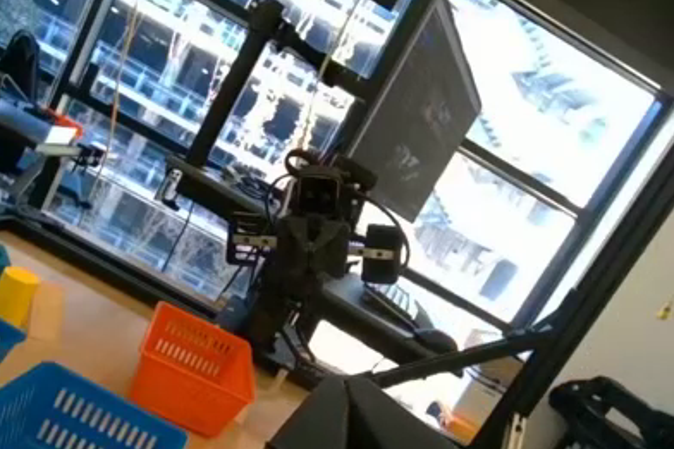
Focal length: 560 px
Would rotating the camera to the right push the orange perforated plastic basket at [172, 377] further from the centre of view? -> Yes
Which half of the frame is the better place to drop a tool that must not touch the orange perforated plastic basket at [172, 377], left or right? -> Right
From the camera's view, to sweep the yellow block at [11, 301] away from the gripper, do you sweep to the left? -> Yes
